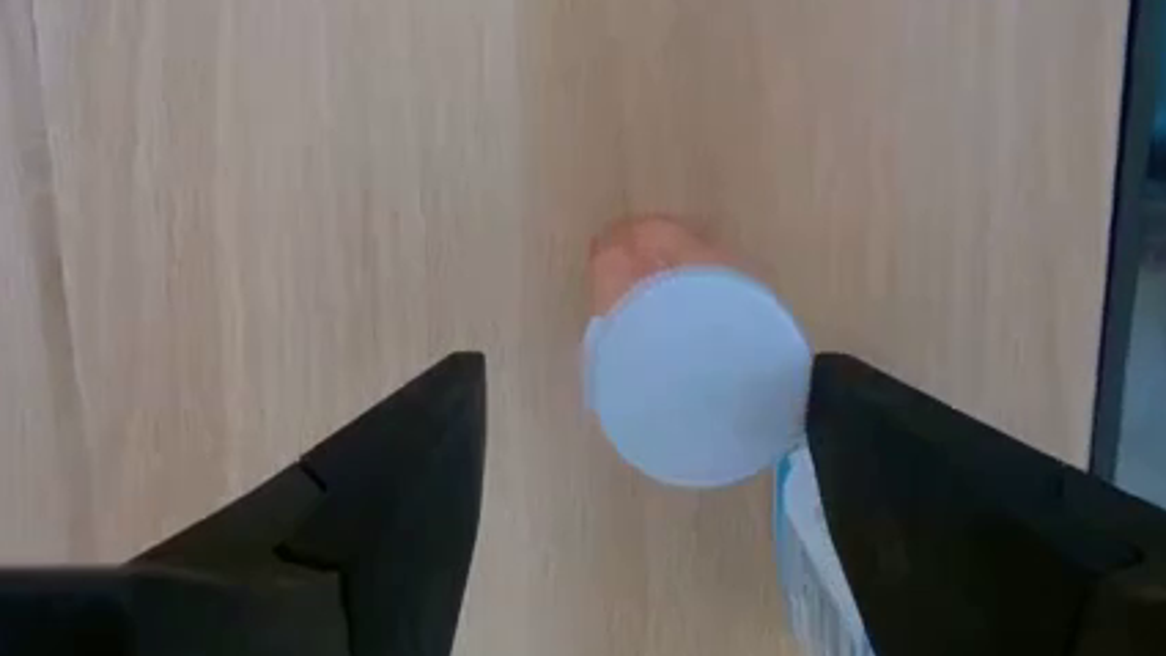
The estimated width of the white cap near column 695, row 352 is 2.6 centimetres.
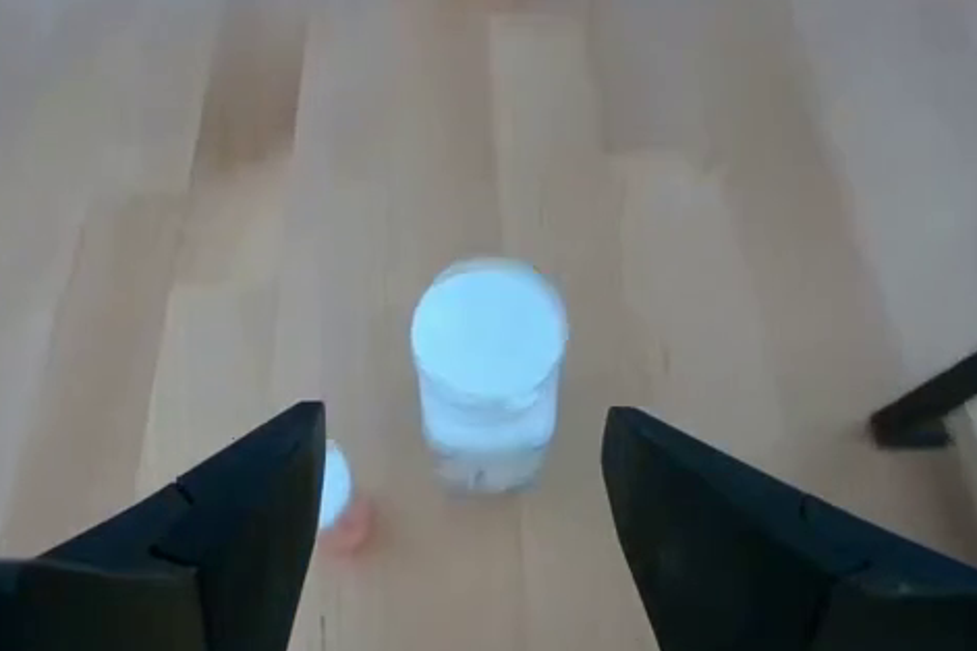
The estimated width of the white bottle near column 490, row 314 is 3.4 centimetres.
